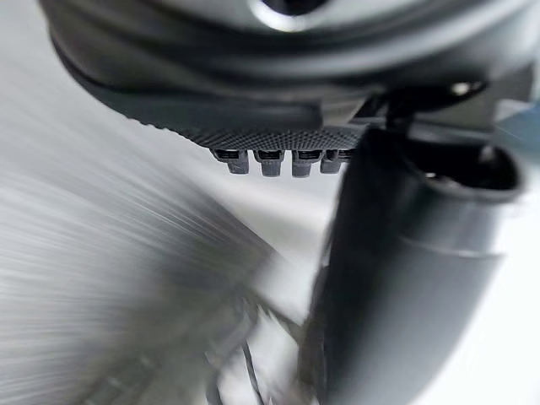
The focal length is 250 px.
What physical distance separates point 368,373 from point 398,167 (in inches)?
1.98

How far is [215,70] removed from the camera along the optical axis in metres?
0.05

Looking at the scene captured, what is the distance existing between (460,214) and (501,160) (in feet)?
0.04

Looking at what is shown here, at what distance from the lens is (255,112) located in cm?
5.6

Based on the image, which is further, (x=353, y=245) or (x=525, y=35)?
(x=353, y=245)

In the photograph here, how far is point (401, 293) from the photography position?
0.05m

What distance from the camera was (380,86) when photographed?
48 millimetres

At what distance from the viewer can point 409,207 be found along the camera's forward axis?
0.05 meters

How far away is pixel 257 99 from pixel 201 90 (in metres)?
0.01

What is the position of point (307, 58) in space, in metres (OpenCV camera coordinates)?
(0.005, -0.027, 0.044)

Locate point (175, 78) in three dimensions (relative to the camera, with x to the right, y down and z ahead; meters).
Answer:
(-0.021, -0.027, 0.049)

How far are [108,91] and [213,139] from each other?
0.03 meters

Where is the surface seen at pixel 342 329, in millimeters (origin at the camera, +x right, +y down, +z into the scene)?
(15, 29, 63)

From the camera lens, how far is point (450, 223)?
4.3 centimetres

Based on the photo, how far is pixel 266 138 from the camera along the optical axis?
0.238 feet

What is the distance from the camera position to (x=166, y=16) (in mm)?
44

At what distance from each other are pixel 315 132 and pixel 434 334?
5.3cm

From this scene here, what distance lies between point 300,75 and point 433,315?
0.06 meters

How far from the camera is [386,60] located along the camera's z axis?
0.04 m
